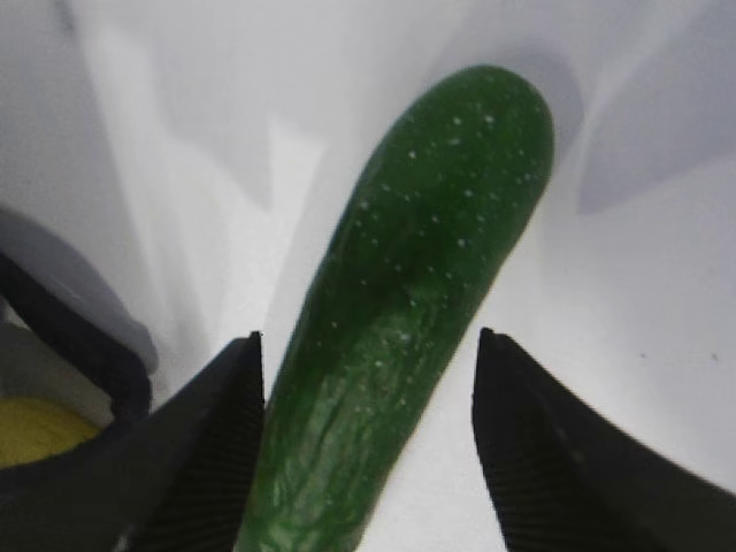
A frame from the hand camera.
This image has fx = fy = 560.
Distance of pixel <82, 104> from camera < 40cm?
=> yes
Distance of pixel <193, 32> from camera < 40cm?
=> yes
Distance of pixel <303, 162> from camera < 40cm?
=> yes
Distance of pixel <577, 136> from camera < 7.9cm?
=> no
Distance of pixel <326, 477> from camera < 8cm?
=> no
